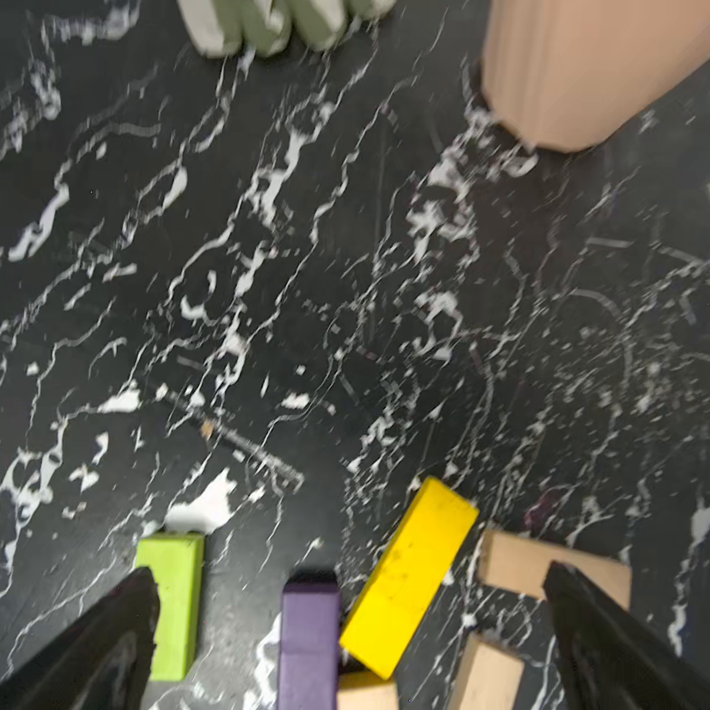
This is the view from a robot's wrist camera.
Q1. Test item: indicate whether the tan block @ <517, 560> is located left or right of the gripper.
A: left
B: right
A1. B

Q2. Test item: indicate whether the purple block @ <312, 600> is located left or right of the gripper.
A: right
B: left
A2. B

Q3. Vertically, in the tool's frame, how far is it from the tool tip's line to the purple block @ <312, 600>?
A: up: 10.4 centimetres
B: down: 10.4 centimetres
A3. B

Q4. What's the approach distance from the fingertips to the tan block @ <517, 560>?
A: 4.5 centimetres
B: 14.5 centimetres
C: 8.1 centimetres
A4. C

Q5. How far does the TCP still need to travel forward to reach the level of the purple block @ <312, 600>?
A: 18.2 centimetres
B: 6.7 centimetres
C: 4.1 centimetres
D: 11.0 centimetres
A5. B

